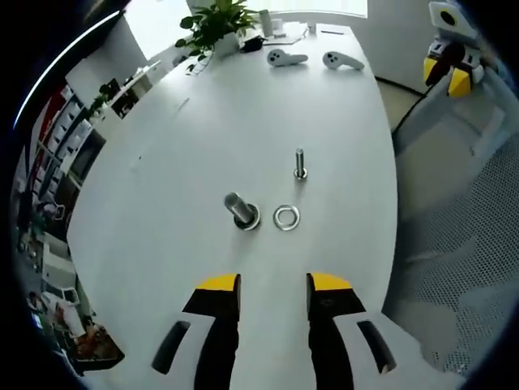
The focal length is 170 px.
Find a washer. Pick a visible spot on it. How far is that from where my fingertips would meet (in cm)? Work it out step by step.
Where the fingertips would meet: at (267, 263), depth ≈ 12.4 cm
Washer: at (285, 207), depth ≈ 23.5 cm
Ahead = object depth - fingertip depth = 23.5 - 12.4 = 11.1 cm
Right of the fingertips ≈ 2.3 cm
Down from the fingertips ≈ -3.6 cm
Total distance = √(ahead² + right² + down²) = √(11.1² + 2.3² + (-3.6)²) = 11.9 cm
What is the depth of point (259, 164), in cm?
27.7
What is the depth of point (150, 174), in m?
0.329
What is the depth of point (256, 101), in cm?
36.2
